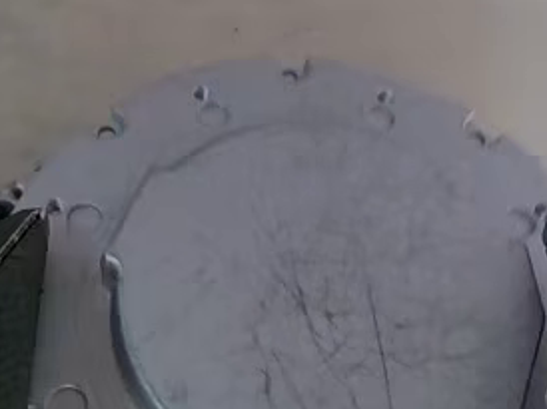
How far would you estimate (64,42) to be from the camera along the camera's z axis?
0.171 m

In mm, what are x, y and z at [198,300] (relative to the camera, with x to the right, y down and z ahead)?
(-9, 12, 100)

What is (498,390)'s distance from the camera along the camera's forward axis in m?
0.099

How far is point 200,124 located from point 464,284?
0.139 feet

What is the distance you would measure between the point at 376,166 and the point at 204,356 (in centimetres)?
3.6

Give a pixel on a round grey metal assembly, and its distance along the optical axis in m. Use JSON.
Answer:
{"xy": [310, 334], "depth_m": 0.099}

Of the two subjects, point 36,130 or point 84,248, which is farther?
point 36,130

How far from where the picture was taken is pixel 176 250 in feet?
0.337

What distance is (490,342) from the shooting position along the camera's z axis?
101 millimetres

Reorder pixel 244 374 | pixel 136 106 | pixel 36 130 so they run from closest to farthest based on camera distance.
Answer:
pixel 244 374, pixel 136 106, pixel 36 130

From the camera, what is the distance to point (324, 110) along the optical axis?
0.388 ft

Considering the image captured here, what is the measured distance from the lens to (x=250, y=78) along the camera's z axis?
4.75 inches

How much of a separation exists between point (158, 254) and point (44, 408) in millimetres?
23

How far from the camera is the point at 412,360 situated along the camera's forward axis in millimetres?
99

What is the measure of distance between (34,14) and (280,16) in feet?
0.184

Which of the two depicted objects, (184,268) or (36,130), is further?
(36,130)

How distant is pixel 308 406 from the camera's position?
0.095 meters

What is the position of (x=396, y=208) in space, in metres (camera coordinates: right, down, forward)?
(0.016, 0.000, 0.109)
